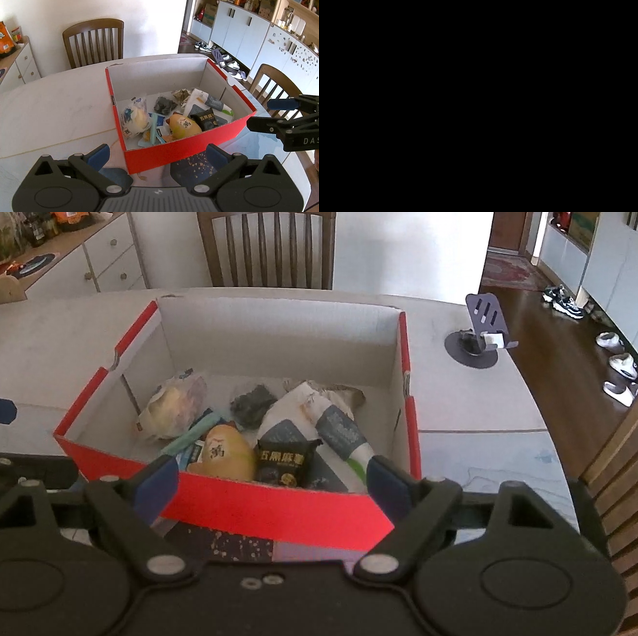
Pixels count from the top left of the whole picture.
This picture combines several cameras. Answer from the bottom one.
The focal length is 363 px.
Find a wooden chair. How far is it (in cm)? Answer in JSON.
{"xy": [268, 240], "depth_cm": 117.8}
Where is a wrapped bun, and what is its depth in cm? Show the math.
Location: (175, 410)
Edges: (147, 437), (202, 376)
Span in the image = √((202 − 147)² + (437 − 376)²) = 82 px
Actual span ≈ 8.7 cm
Distance = focal length × actual span / span in the image = 363 × 8.7 / 82 = 38.5 cm
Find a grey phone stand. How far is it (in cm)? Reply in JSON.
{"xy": [483, 332], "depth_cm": 40.3}
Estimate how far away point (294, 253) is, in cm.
118.0
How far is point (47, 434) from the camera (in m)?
0.398
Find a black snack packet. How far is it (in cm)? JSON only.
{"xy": [285, 463], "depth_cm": 27.3}
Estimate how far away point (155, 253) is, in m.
1.282
